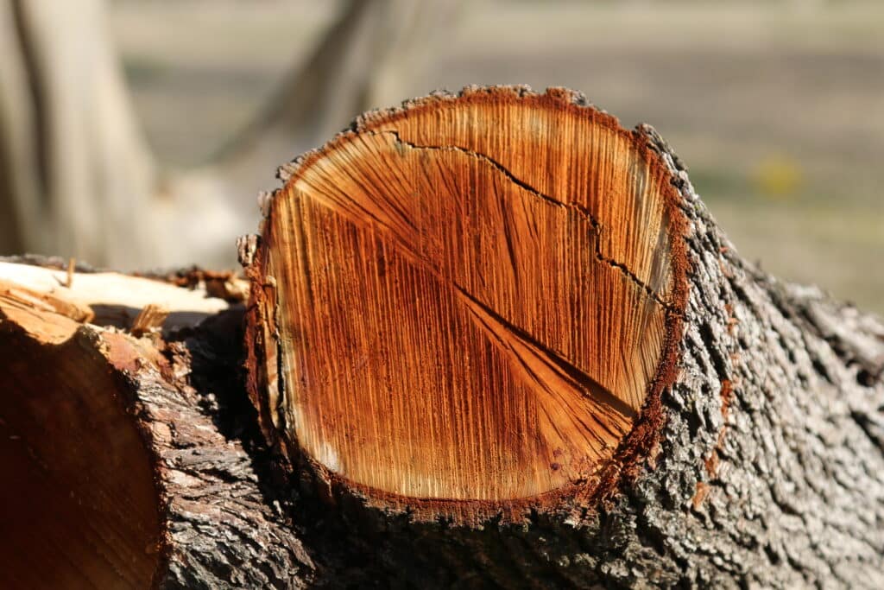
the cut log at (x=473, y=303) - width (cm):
25
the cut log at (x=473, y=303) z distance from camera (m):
0.81
